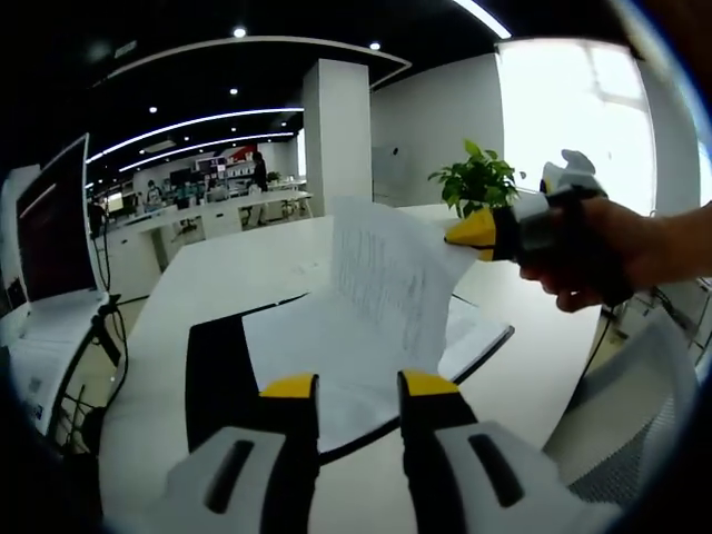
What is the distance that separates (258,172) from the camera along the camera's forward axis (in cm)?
396.8

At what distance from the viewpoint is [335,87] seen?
2.35 metres

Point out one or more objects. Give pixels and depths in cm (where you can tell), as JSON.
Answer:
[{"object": "potted plant", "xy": [480, 185], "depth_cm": 77.3}, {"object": "lifted page", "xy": [384, 278]}]

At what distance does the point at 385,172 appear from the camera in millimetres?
3626

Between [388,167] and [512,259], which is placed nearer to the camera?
[512,259]

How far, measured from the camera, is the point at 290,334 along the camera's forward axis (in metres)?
0.35

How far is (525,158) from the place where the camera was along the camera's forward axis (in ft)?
5.78

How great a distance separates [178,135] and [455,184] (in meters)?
6.86

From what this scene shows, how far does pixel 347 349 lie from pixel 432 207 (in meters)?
1.29

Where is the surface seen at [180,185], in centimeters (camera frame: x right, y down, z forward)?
(-415.5, -190.4, 405.9)

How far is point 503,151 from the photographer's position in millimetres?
1950

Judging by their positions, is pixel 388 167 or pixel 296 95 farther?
pixel 296 95

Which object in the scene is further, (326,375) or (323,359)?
(323,359)

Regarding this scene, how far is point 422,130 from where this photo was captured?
281.7cm

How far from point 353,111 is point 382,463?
129.83 inches

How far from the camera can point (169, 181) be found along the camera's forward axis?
12.827 feet

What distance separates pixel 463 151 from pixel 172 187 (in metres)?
5.86

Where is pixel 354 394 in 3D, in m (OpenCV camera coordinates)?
(-0.005, 0.147, 0.241)
